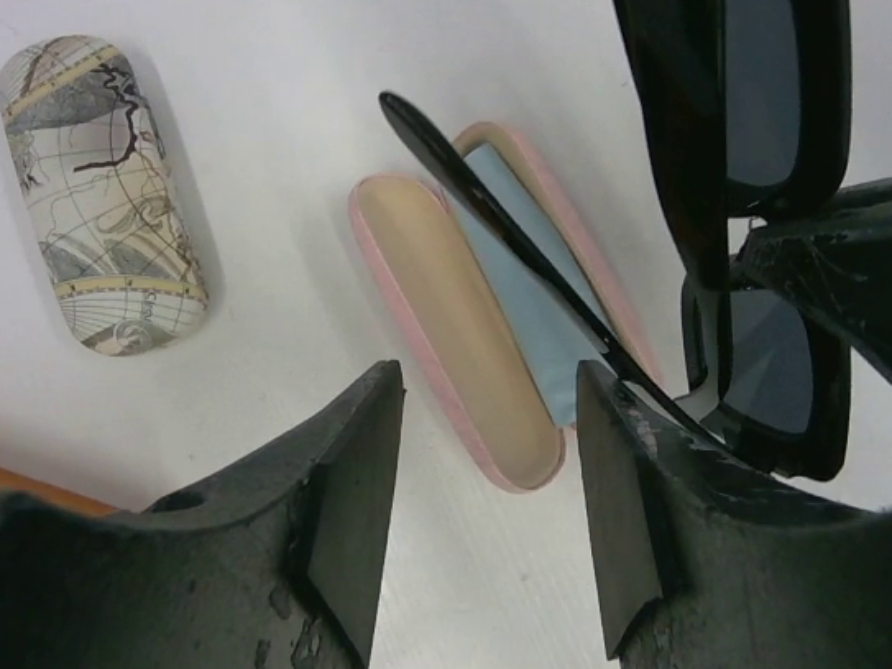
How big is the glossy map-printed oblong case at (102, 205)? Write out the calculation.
True size ≈ 15.5 cm
Edges: (52, 40), (147, 348)
Size in pixels = √((147 - 52)² + (348 - 40)²) = 322 px
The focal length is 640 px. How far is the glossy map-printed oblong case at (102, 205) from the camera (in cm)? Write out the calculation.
Distance = focal length × true size / size in pixels = 640 × 15.5 / 322 = 30.8 cm
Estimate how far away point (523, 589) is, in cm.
30.5
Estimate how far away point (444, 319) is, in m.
0.311
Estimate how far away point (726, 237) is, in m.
0.144
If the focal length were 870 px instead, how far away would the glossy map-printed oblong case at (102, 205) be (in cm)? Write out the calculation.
Distance = focal length × true size / size in pixels = 870 × 15.5 / 322 = 41.9 cm
